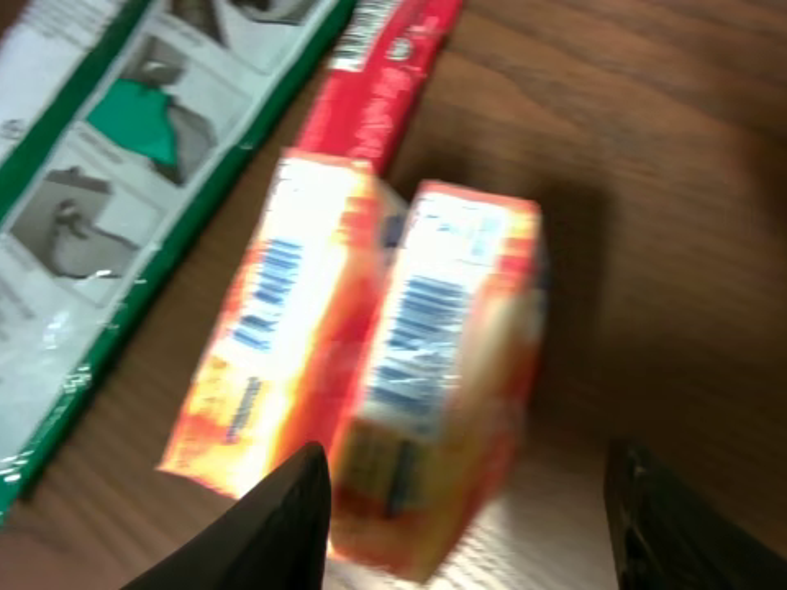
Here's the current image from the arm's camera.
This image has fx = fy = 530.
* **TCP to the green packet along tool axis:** 4.8 inches
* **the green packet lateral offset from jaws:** 4.4 inches left
